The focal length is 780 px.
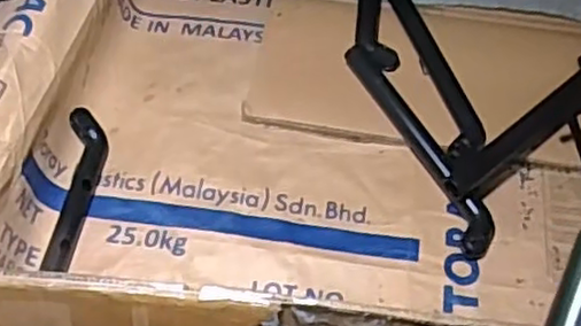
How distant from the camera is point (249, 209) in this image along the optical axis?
737mm

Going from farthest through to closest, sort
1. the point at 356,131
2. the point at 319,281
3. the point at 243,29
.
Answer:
the point at 243,29
the point at 356,131
the point at 319,281

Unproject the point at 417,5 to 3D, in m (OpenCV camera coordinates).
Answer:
(0.139, -0.173, 0.845)

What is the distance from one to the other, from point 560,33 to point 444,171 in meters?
0.236

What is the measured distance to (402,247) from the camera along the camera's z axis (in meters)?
0.719

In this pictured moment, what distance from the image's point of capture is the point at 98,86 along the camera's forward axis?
79.8 centimetres

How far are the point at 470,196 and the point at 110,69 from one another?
390mm

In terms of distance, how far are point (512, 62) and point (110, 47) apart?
0.425m

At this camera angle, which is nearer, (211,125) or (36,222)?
(36,222)

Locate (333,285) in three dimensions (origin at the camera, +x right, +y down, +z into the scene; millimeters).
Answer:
(38, 109, 697)

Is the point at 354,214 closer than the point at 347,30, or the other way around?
the point at 354,214

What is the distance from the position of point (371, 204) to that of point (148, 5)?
1.130 feet

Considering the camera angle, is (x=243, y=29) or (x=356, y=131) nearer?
(x=356, y=131)

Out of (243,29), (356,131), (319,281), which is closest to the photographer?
(319,281)

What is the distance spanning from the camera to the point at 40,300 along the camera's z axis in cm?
54.8

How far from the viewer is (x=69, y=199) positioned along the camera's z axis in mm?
727

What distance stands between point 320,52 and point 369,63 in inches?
2.17

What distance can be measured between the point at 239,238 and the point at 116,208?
0.398ft

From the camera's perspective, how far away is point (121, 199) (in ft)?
2.415

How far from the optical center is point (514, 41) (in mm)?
825

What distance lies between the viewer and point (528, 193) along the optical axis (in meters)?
0.753

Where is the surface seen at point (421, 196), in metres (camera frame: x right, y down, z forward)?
(0.126, 0.032, 0.748)

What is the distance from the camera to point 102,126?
0.770m
